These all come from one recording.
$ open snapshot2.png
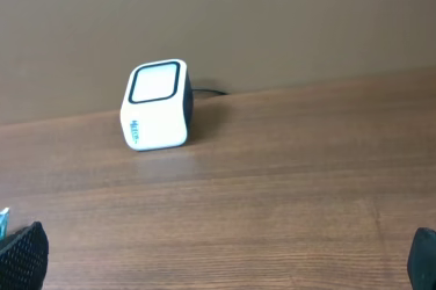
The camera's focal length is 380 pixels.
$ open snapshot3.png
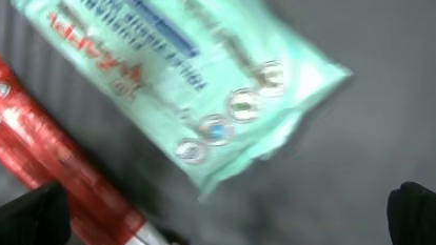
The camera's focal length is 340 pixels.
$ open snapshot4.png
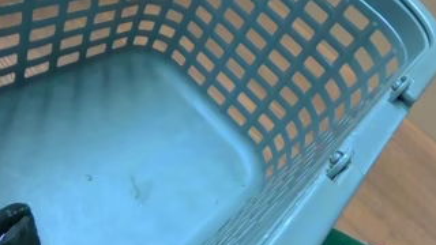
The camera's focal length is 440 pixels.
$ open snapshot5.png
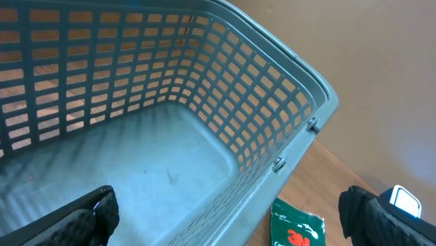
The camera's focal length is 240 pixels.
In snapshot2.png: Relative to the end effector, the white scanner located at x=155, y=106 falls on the left.
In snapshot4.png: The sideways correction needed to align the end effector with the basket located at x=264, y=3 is 13 mm to the right.
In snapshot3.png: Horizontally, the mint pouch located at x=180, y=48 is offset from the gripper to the left.
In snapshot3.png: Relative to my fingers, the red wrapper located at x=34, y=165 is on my left.
